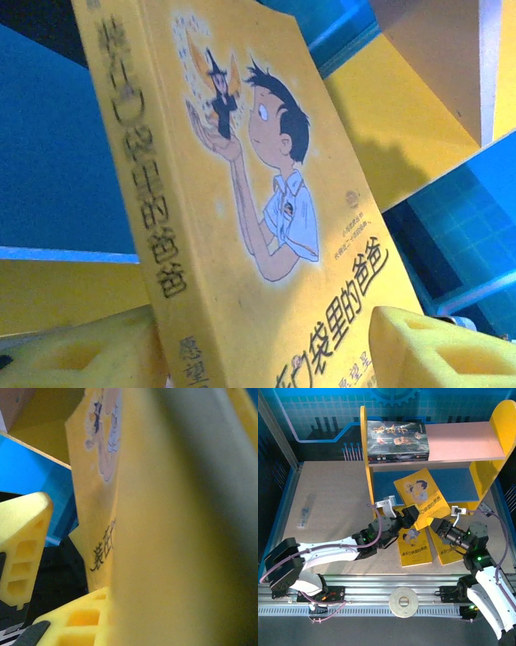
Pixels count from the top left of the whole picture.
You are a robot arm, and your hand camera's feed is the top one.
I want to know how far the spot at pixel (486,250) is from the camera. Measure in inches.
20.5 inches
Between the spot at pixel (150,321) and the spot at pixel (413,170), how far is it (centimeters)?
38.3 centimeters
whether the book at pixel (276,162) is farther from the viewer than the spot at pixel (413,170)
No
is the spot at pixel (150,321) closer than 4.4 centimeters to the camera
No
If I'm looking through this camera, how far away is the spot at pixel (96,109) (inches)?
12.2 inches
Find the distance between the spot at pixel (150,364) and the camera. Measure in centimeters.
7.8 centimeters
